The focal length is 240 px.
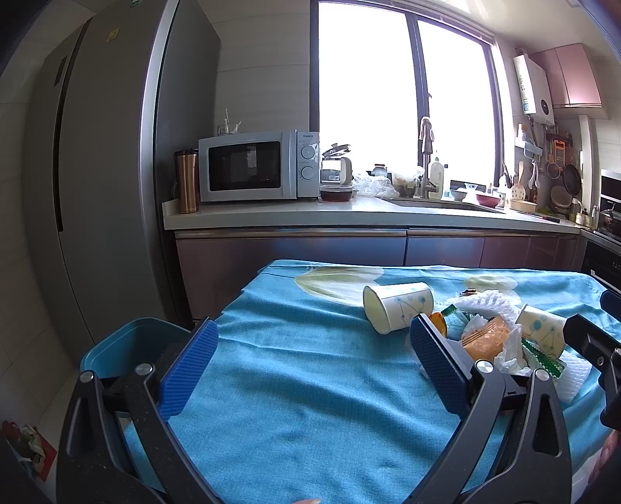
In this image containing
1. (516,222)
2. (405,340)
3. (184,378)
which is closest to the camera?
(184,378)

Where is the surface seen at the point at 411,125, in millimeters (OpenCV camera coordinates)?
(597, -761, 1217)

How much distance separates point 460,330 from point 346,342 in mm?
152

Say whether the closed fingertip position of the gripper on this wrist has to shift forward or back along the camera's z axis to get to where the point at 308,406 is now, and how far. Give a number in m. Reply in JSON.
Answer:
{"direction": "forward", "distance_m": 0.049}

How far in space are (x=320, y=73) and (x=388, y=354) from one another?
4.674ft

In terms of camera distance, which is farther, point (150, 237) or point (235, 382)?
point (150, 237)

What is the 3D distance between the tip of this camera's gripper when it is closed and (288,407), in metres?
0.12

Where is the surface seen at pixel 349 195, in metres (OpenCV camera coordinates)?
(0.142, -0.212, 0.903)

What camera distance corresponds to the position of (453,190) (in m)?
1.23

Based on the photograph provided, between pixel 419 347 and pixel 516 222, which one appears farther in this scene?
pixel 516 222

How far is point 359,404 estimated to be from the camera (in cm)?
17.5

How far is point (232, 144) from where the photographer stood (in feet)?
2.49

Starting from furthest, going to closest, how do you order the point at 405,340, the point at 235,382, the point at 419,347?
the point at 405,340
the point at 235,382
the point at 419,347

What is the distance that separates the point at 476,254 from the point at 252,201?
85.2cm

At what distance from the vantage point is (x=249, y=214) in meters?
0.65

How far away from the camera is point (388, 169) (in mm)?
1166

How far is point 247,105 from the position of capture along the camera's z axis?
3.383 feet

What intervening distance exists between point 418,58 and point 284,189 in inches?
51.92

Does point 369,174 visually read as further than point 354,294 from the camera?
Yes

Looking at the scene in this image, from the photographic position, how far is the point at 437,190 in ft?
3.72

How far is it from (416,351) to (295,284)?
322mm

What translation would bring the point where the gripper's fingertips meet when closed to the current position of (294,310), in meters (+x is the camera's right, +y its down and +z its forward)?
(-0.026, 0.048, 0.192)

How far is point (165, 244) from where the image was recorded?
651 mm

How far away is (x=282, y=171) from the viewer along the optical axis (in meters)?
0.77

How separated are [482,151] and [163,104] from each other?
1.86m

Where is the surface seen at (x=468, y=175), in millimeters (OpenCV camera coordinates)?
(1070, -515, 1334)

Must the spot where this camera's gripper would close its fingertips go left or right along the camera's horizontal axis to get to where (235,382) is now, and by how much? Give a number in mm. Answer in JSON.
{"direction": "left", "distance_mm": 75}
